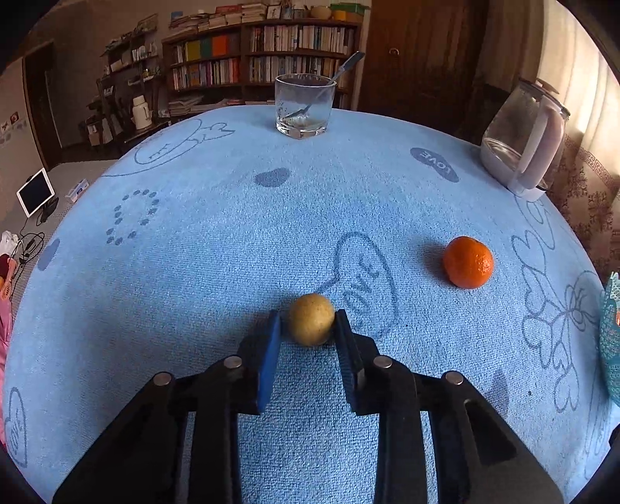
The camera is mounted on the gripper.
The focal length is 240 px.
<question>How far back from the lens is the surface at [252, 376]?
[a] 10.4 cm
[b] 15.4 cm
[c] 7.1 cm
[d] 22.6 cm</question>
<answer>c</answer>
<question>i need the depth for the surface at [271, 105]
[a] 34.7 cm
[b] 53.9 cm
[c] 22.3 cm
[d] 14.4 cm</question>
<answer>a</answer>
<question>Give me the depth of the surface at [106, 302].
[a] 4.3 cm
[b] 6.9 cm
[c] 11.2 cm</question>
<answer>c</answer>
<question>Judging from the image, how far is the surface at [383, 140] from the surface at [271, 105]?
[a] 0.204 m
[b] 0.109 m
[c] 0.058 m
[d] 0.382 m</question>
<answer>a</answer>
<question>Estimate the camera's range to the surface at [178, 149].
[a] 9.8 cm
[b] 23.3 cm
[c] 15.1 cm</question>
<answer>b</answer>
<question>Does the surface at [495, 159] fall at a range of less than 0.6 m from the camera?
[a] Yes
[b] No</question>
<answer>a</answer>
